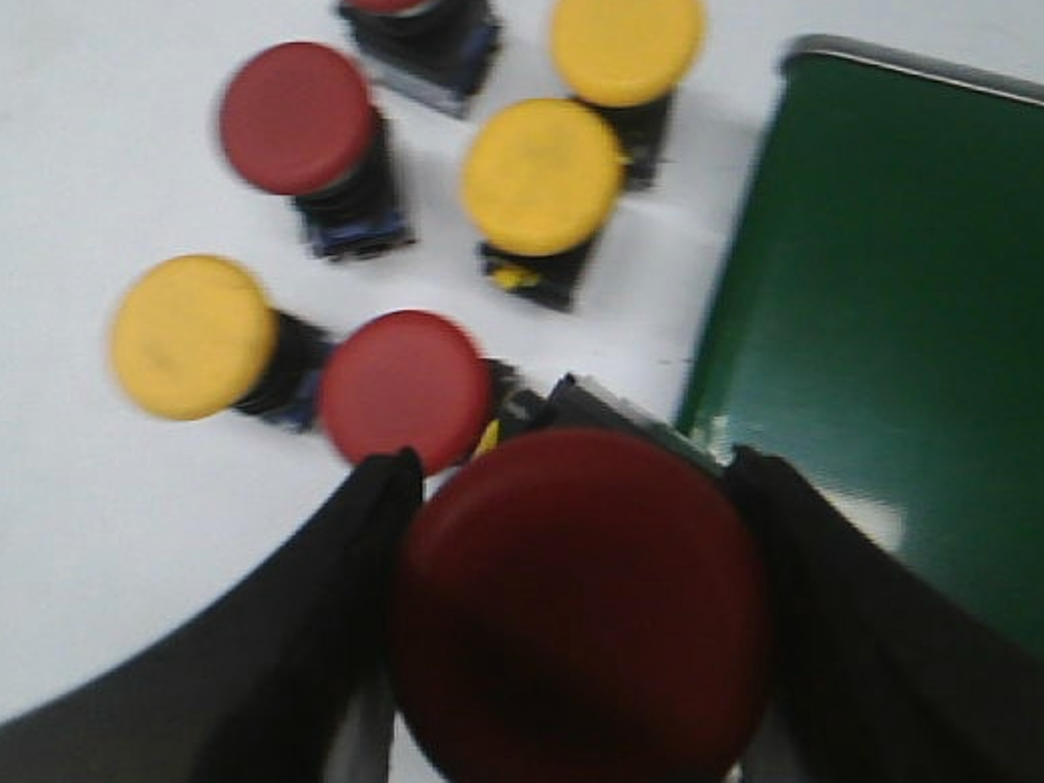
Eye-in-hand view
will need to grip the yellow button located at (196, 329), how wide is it 3.8 centimetres.
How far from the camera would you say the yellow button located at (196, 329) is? 22.6 centimetres.
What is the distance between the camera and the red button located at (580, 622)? 9.6 centimetres.
